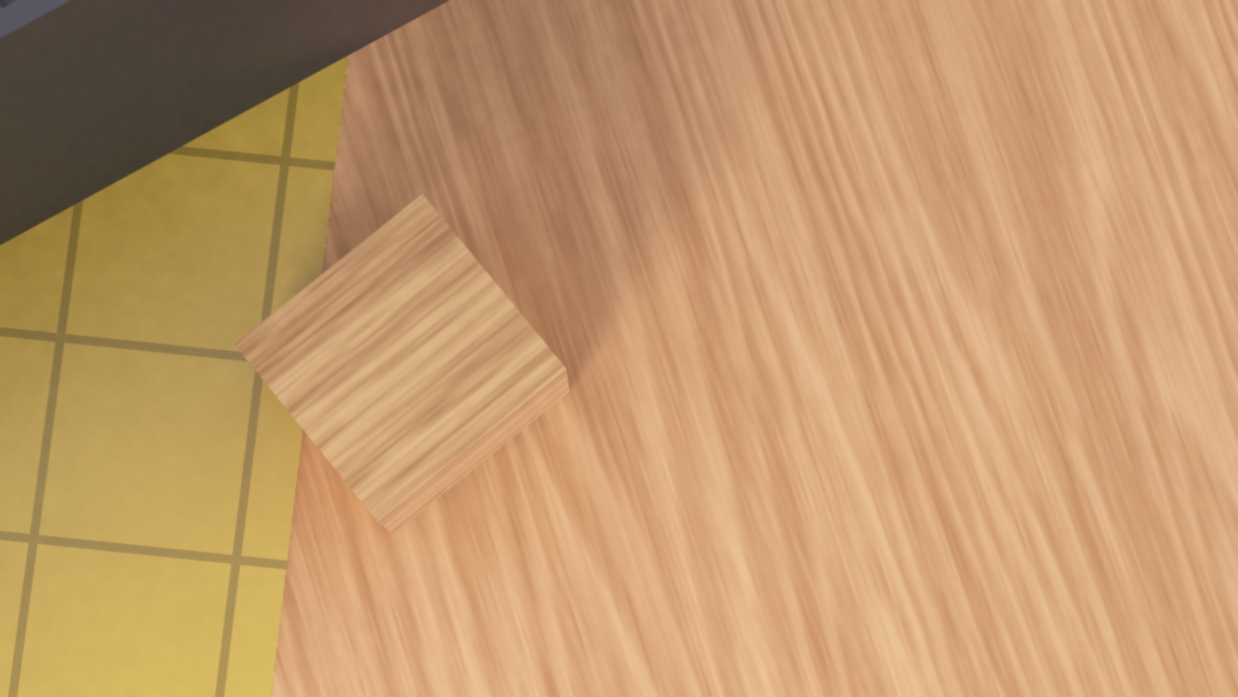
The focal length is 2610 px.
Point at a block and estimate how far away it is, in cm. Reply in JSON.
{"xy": [406, 364], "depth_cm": 53.1}
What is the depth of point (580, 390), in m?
0.570
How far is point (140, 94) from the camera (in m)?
0.527
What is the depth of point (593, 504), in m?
0.567
